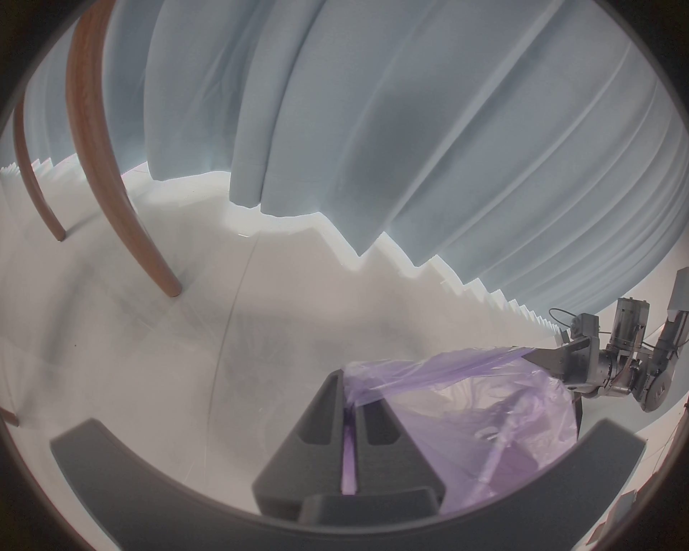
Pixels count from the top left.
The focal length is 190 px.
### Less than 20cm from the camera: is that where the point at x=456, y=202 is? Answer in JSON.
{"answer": false}

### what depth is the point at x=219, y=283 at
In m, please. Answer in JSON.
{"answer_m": 0.265}

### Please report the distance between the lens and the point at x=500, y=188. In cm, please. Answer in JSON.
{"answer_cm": 26.3}

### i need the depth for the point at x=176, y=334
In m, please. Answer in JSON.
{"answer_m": 0.199}

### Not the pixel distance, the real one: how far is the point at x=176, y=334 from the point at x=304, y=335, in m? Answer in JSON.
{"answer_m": 0.194}

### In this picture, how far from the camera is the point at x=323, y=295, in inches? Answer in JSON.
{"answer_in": 13.4}

